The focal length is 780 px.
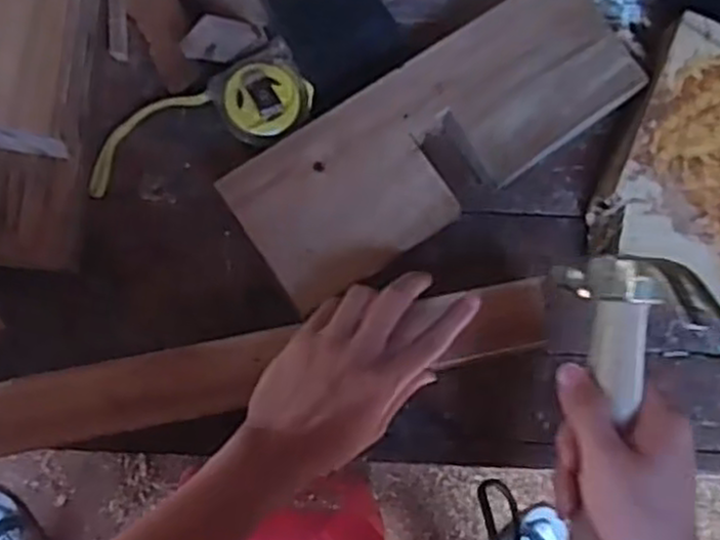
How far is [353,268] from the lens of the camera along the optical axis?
0.575 m

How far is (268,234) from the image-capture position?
1.854ft

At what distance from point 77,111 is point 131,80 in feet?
0.258

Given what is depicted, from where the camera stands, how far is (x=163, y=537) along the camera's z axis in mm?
436

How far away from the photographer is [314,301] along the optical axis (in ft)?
1.862

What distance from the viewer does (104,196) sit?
0.592 meters

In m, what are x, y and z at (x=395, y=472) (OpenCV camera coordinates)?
(0.065, 0.380, 1.416)

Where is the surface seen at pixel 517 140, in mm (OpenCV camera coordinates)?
(118, -94, 611)

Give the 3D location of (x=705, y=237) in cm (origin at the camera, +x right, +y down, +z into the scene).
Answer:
(26.0, -2.1, 60.6)

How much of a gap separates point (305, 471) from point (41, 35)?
337 millimetres

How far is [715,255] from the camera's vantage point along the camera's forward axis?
60.3cm

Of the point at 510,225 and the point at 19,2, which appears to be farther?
the point at 510,225

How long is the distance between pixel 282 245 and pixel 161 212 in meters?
0.105

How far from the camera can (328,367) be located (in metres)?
0.507

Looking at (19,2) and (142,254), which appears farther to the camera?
(142,254)

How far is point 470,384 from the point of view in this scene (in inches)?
23.92

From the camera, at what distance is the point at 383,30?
657 millimetres

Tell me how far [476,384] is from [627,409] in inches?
6.36

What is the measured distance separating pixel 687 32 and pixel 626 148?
106mm

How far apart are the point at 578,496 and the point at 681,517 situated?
2.31 inches

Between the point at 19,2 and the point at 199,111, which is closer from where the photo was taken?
the point at 19,2
